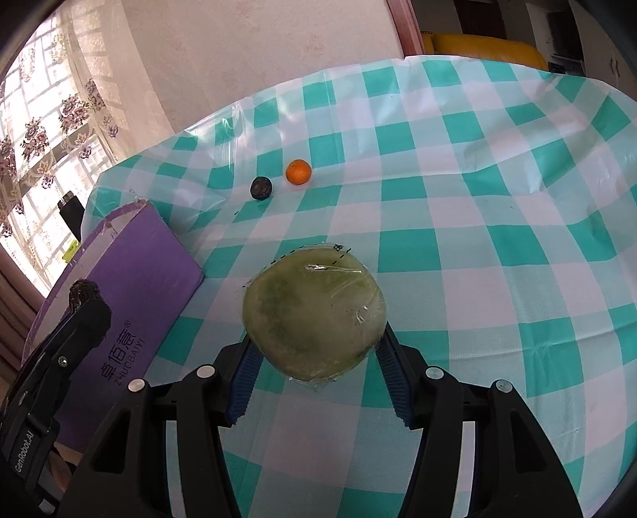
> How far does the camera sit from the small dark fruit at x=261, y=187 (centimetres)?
roughly 37.7 cm
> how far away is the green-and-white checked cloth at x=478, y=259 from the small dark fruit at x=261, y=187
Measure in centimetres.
roughly 32.6 cm
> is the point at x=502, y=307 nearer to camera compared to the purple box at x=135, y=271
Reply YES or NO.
YES
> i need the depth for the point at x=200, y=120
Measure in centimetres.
roughly 47.2 cm
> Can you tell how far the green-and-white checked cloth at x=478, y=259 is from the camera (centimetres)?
roughly 18.5 cm
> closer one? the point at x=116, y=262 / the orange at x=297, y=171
the point at x=116, y=262
